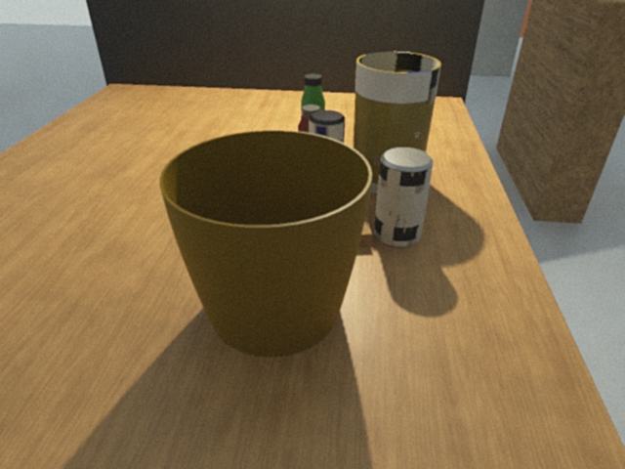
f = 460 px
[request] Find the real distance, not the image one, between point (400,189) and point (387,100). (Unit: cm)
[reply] about 16 centimetres
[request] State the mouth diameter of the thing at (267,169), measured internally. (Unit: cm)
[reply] about 19 centimetres
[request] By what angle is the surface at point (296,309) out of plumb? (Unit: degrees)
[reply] about 9°
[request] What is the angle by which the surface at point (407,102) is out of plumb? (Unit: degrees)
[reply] about 0°
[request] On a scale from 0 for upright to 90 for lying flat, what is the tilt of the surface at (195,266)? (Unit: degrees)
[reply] about 8°
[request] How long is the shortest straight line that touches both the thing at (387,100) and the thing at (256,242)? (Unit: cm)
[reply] about 20 centimetres
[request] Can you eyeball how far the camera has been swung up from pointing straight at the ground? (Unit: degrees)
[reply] about 55°
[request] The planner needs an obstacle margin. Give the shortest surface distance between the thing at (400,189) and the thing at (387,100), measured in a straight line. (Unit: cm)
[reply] about 8 centimetres
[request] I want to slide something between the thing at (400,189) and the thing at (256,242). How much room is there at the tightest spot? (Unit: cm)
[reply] about 9 centimetres
